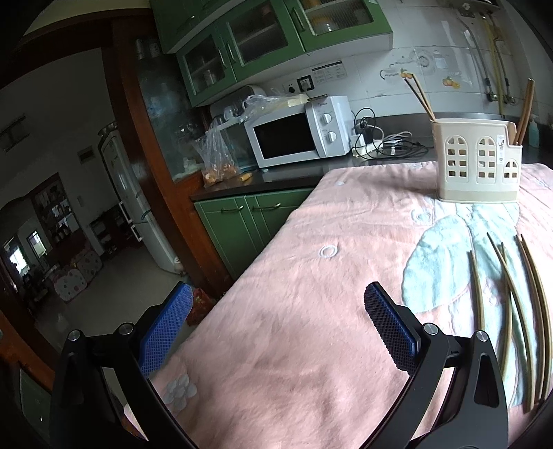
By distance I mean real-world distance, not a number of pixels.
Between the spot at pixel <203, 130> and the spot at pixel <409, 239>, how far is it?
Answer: 53.3 inches
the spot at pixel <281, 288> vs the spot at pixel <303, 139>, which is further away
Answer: The spot at pixel <303, 139>
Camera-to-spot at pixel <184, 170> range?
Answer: 46.7 inches
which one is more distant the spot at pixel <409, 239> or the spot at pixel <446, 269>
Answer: The spot at pixel <409, 239>
